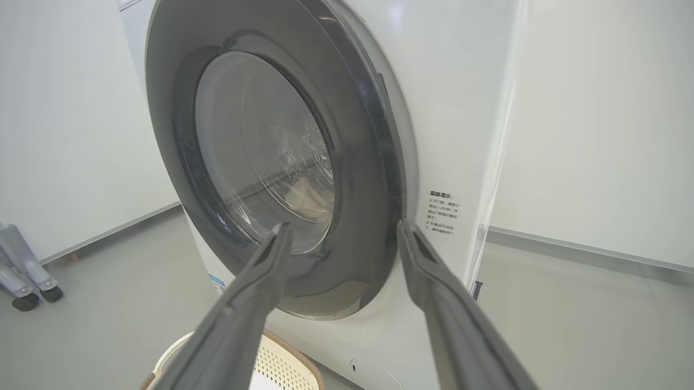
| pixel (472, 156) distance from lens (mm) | 229 |
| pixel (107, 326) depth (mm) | 693 |
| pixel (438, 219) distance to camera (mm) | 268 |
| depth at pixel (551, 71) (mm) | 676 |
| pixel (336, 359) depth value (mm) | 496 |
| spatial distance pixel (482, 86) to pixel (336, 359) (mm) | 505 |
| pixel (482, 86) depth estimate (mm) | 205 |
